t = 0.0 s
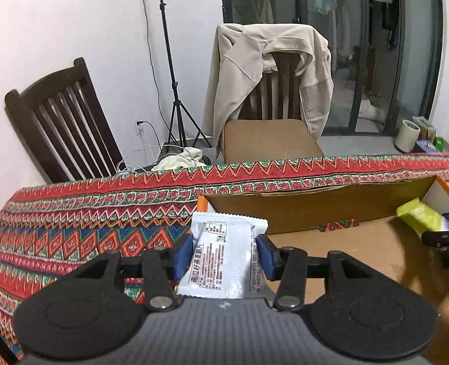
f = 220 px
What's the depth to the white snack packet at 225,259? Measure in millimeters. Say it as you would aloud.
One hundred twenty-five millimetres
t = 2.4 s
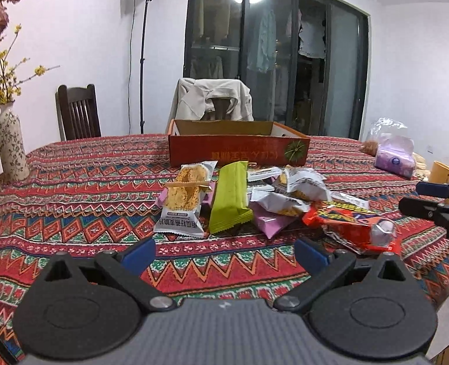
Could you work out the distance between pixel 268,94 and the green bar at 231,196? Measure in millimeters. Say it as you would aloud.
Two thousand five hundred sixty-nine millimetres
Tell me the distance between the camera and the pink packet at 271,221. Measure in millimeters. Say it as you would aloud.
Two hundred fifty-four millimetres
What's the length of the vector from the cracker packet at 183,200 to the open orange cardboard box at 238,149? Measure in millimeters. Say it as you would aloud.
Two hundred thirty millimetres
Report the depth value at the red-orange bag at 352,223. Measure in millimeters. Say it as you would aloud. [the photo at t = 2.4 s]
Two hundred twenty-eight millimetres
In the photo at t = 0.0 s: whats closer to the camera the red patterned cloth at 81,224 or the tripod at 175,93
The red patterned cloth
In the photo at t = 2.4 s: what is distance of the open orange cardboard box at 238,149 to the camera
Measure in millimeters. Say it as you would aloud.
Four hundred fifty-nine millimetres
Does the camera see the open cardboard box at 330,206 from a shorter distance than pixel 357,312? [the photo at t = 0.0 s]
No
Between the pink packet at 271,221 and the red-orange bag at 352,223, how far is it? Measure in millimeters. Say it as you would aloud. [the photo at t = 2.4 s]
One hundred three millimetres
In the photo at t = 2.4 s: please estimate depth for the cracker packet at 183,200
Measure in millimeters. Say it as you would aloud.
Two hundred sixty-three millimetres
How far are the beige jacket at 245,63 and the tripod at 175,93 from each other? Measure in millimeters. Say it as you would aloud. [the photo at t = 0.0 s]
Seven hundred eight millimetres
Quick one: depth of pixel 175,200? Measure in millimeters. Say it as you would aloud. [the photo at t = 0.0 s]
Two hundred ninety-seven millimetres
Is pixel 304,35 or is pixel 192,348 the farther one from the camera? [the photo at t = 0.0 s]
Pixel 304,35
